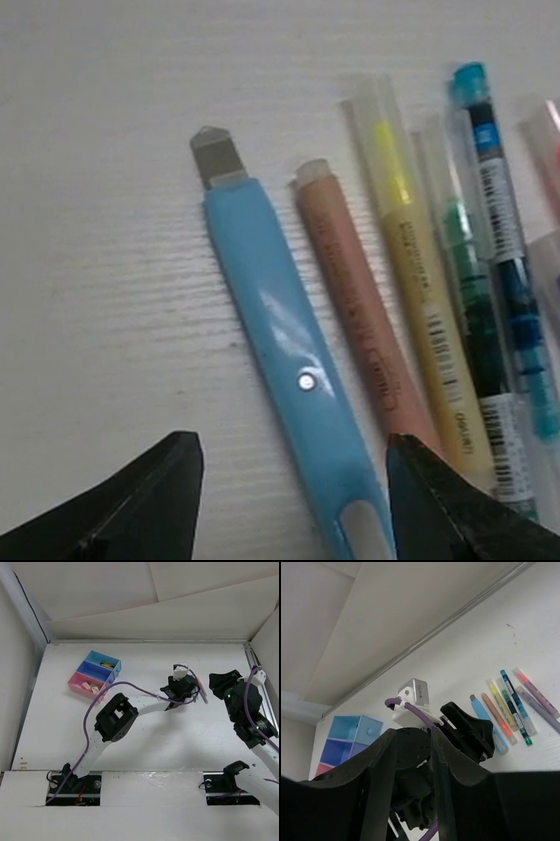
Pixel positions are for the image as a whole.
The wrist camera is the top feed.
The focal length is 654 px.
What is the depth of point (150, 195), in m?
0.176
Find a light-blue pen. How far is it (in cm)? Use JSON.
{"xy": [292, 365], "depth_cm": 17.2}
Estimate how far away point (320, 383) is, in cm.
17.2
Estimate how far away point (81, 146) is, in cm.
17.4
